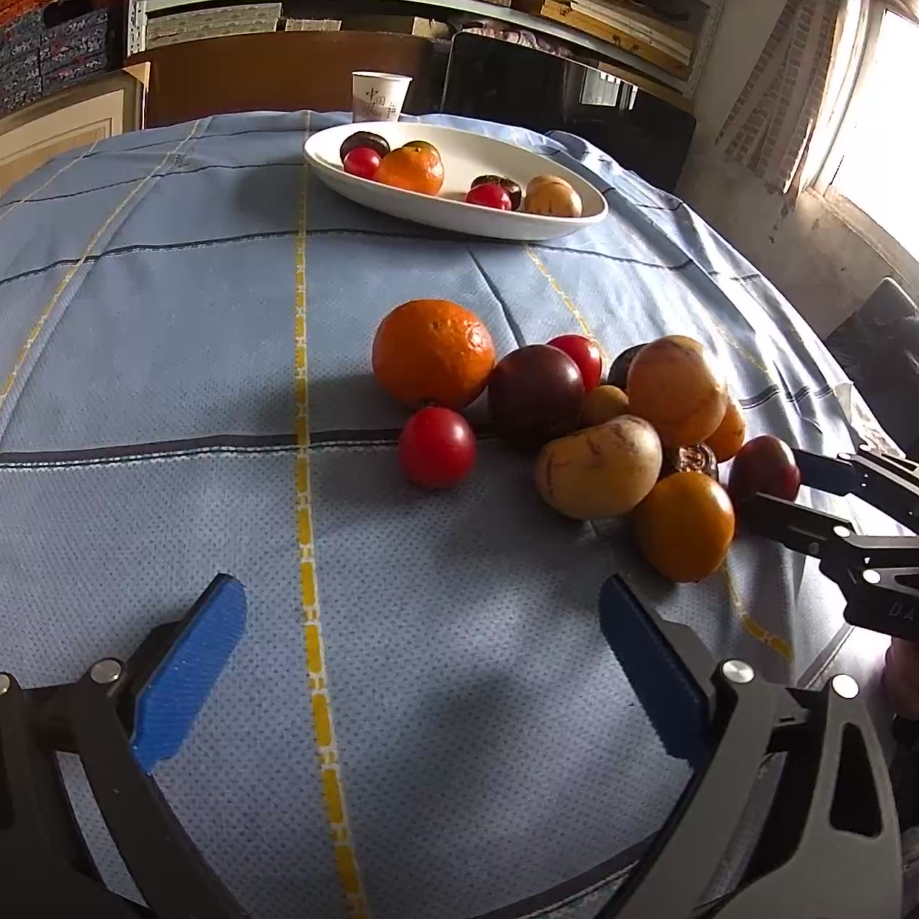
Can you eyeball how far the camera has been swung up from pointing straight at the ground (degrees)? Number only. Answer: 39
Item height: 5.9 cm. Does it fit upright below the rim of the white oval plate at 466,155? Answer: No
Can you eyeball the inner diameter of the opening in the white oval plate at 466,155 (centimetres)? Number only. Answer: 24.7
